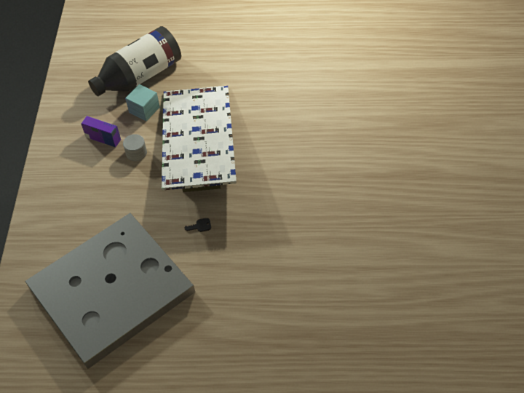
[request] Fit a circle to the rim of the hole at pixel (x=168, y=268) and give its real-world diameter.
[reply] 1.1 centimeters
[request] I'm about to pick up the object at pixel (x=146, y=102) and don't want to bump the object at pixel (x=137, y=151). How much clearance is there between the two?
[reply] 4.9 centimeters
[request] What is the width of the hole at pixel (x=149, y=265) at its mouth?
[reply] 2.6 centimeters
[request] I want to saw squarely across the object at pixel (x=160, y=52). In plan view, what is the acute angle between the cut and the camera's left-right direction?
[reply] 53 degrees
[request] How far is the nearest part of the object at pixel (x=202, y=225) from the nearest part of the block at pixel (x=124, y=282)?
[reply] 4.9 centimeters
